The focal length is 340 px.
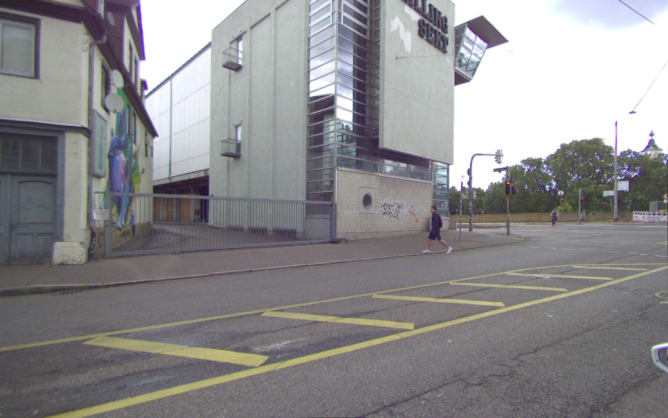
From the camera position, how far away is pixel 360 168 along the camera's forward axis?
62.7ft

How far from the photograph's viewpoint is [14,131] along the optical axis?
8.98m

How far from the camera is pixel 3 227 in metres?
8.96

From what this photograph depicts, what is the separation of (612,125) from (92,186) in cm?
4972

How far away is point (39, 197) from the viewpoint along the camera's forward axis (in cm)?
933

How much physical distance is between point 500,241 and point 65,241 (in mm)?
16721

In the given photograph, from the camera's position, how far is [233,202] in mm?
24730

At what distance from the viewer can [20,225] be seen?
9128mm

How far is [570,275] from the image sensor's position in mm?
7730

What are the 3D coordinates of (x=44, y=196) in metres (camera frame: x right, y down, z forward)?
(-7.99, -0.39, 9.38)

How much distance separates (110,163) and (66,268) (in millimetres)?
5740

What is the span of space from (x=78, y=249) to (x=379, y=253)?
9.06 m

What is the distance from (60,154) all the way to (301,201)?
11263 mm

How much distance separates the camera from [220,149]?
26142mm

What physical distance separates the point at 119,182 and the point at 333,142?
385 inches

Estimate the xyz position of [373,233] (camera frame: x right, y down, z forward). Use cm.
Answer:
(216, 123, 1978)

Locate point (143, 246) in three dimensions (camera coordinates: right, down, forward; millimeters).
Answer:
(-7397, 1273, 13093)

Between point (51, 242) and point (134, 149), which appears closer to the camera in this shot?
point (51, 242)

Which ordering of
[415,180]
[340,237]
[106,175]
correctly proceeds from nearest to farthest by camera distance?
[106,175], [340,237], [415,180]

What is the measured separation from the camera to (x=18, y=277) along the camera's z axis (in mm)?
7305

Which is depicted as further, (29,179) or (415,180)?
(415,180)

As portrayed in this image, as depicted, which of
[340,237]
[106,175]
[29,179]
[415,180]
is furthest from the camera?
[415,180]
